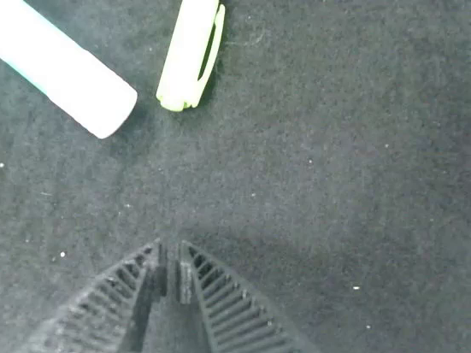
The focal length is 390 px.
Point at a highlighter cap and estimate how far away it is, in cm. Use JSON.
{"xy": [191, 55], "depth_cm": 14.2}
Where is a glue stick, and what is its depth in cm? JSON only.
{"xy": [35, 64], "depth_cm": 13.6}
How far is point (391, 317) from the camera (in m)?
0.145
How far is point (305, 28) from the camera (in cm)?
15.0
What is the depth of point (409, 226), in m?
0.146
